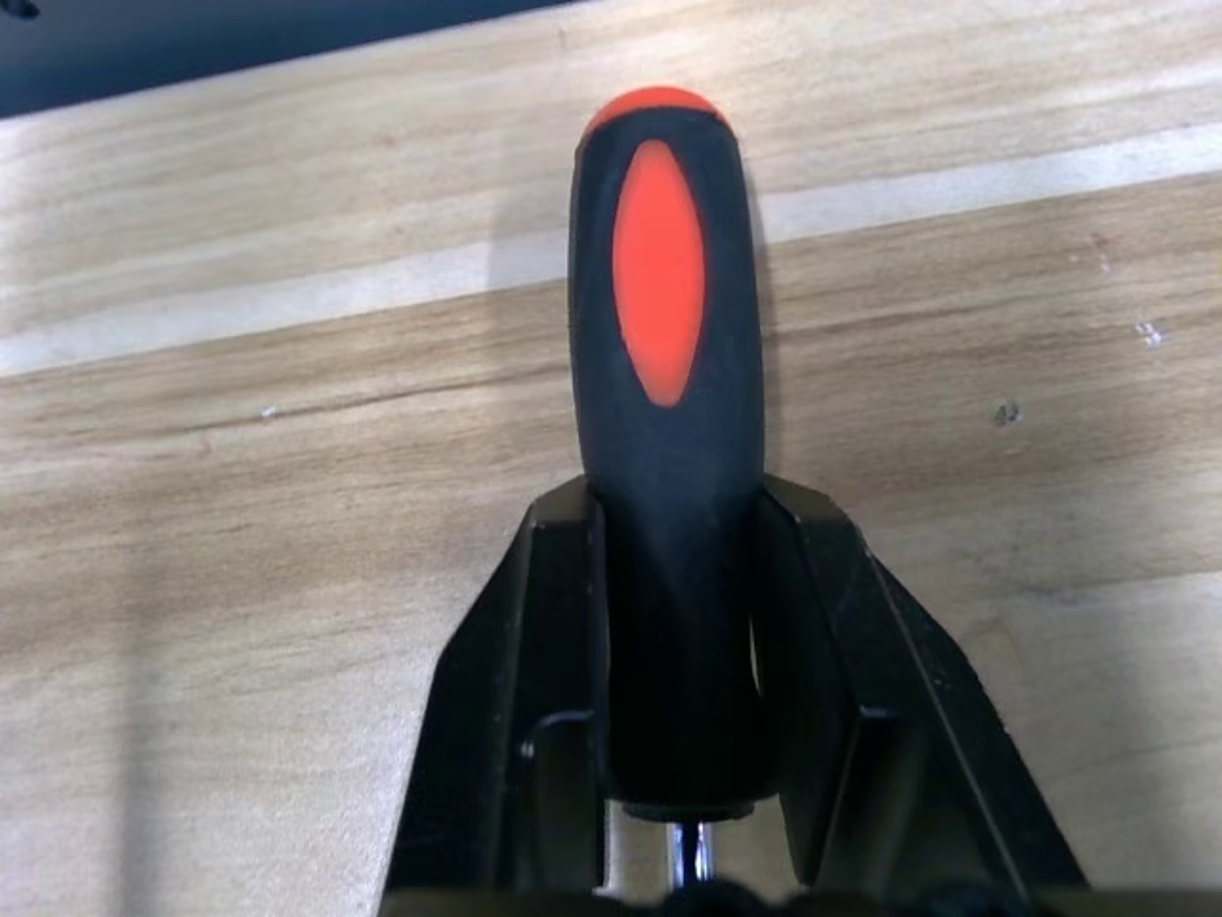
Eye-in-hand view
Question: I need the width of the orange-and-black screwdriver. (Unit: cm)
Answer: 2 centimetres

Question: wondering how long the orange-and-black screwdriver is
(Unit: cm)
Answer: 9 centimetres

